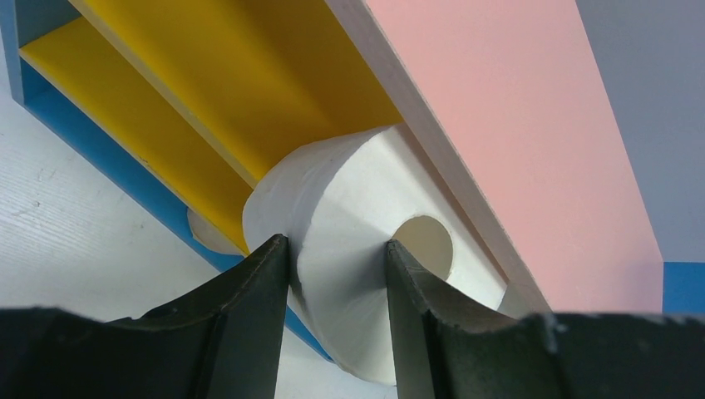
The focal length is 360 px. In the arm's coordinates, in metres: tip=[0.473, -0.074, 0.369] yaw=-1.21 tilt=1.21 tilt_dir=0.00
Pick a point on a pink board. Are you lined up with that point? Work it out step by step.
Pink board: at (483, 64)
Where the gripper would land if lowered vertically: (338, 244)
Gap right in the image ≈ 0.029 m
Gap up in the image ≈ 0.070 m
Image right, in the arm's axes = (cos(yaw), sin(yaw)) = (cos(-1.21), sin(-1.21)) = (0.353, -0.936)
Image up, in the arm's axes = (-sin(yaw), cos(yaw)) = (0.936, 0.353)
Move = gap right × image right + gap up × image up = 0.029 × (0.353, -0.936) + 0.070 × (0.936, 0.353) = (0.076, -0.002) m
Goal = tip + move = (0.473, -0.074) + (0.076, -0.002) = (0.549, -0.076) m
Distance to move = √(0.076² + (-0.002)²) = 0.076 m
Lined up (within 0.02 m)? 0.076 ≥ 0.02, so no
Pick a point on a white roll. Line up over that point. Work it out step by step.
White roll: at (348, 194)
Where the gripper would land if lowered vertically: (338, 244)
Gap right in the image ≈ -0.011 m (measured in the arm's xy plane; from this camera angle, the point appears right of the landing spot)
Gap up in the image ≈ 0.016 m
Image right, in the arm's axes = (cos(yaw), sin(yaw)) = (cos(-1.21), sin(-1.21)) = (0.353, -0.936)
Image up, in the arm's axes = (-sin(yaw), cos(yaw)) = (0.936, 0.353)
Move = gap right × image right + gap up × image up = -0.011 × (0.353, -0.936) + 0.016 × (0.936, 0.353) = (0.011, 0.016) m
Goal = tip + move = (0.473, -0.074) + (0.011, 0.016) = (0.484, -0.058) m
Distance to move = √(0.011² + 0.016²) = 0.019 m
Lined up before moving (within 0.02 m)? 0.019 < 0.02, so yes
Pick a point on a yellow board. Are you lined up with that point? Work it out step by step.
Yellow board: at (71, 54)
Where the gripper would land if lowered vertically: (338, 244)
Gap right in the image ≈ -0.090 m
Gap up in the image ≈ 0.147 m
Image right, in the arm's axes = (cos(yaw), sin(yaw)) = (cos(-1.21), sin(-1.21)) = (0.353, -0.936)
Image up, in the arm's axes = (-sin(yaw), cos(yaw)) = (0.936, 0.353)
Move = gap right × image right + gap up × image up = -0.090 × (0.353, -0.936) + 0.147 × (0.936, 0.353) = (0.106, 0.136) m
Goal = tip + move = (0.473, -0.074) + (0.106, 0.136) = (0.579, 0.062) m
Distance to move = √(0.106² + 0.136²) = 0.172 m
Lined up (within 0.02 m)? 0.172 ≥ 0.02, so no
